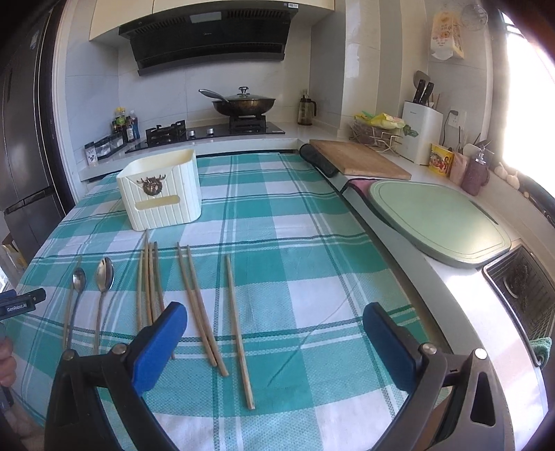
Is it the green cutting board seen at [434, 219] or the wooden board seen at [357, 160] that's closer to the camera?
(A) the green cutting board
(B) the wooden board
A
Depth estimate for the lone chopstick seen at [238, 326], please.
(A) 6.8 centimeters
(B) 12.8 centimeters
(C) 23.9 centimeters
C
Tell me if the checked tablecloth seen at [295, 222] is farther away than the lidded wok seen at [245, 104].
(A) Yes
(B) No
B
The point at [361, 340]: more than 30 centimeters from the lens or not?
(A) No
(B) Yes
A
